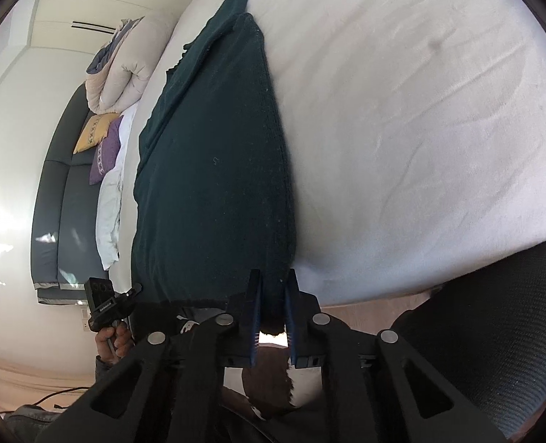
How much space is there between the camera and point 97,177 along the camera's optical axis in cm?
147.6

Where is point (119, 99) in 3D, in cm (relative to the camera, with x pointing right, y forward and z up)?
(-127.7, 133.9, 101.2)

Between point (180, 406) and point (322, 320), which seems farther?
point (322, 320)

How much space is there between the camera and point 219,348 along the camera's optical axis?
0.07m

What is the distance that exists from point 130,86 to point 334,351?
6.238 ft

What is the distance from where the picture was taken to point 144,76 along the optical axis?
1.12 metres

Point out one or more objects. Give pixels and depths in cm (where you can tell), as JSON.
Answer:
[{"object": "rolled duvet", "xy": [126, 67], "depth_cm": 101.0}, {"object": "garment", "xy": [220, 161]}, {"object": "dark headboard", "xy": [62, 203]}]

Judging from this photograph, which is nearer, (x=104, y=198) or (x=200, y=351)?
(x=200, y=351)

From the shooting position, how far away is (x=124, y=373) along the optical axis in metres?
0.05

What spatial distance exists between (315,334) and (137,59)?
5.649ft

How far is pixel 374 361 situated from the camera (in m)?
0.06

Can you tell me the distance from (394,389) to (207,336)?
6.6cm

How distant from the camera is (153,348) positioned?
0.202 ft

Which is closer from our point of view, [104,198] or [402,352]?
[402,352]

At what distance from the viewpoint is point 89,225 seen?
1.51 meters

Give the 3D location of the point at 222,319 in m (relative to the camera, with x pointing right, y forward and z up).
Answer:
(-0.020, 0.081, -0.039)

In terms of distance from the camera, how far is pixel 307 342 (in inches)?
2.91

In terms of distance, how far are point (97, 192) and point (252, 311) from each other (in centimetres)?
217.5
